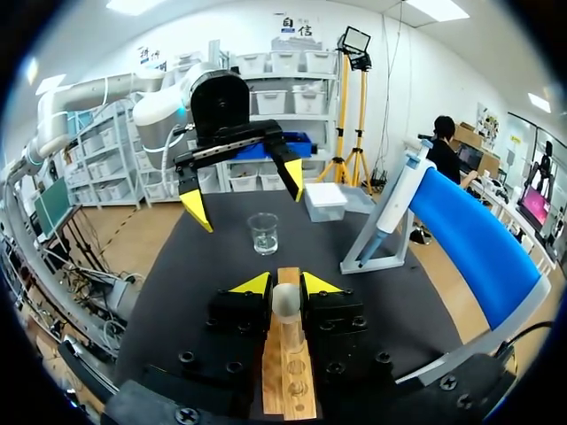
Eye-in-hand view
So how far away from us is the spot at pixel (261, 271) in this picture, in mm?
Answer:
approximately 396 millimeters
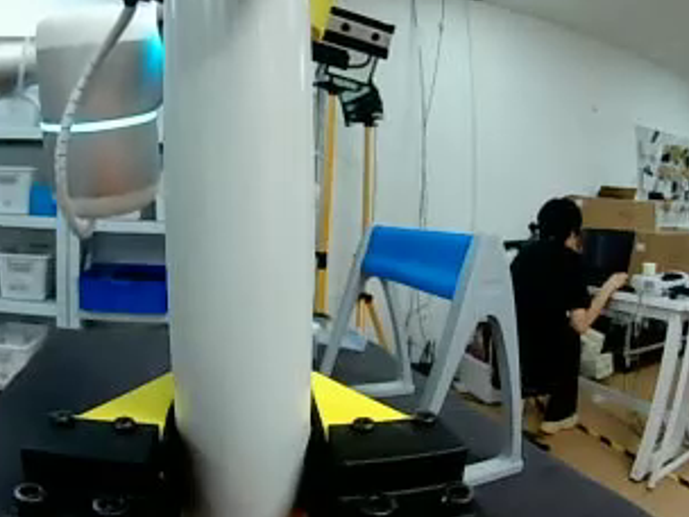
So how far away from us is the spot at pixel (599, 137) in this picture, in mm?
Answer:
approximately 3608 millimeters
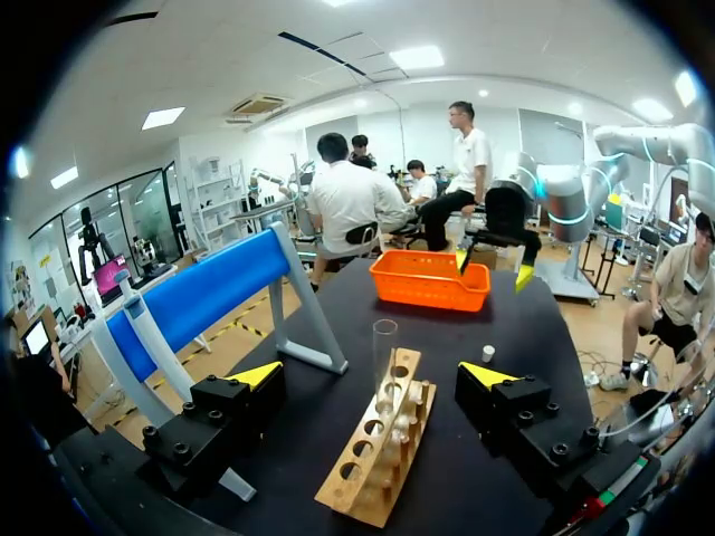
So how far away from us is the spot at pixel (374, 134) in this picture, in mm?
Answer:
approximately 4829 millimeters
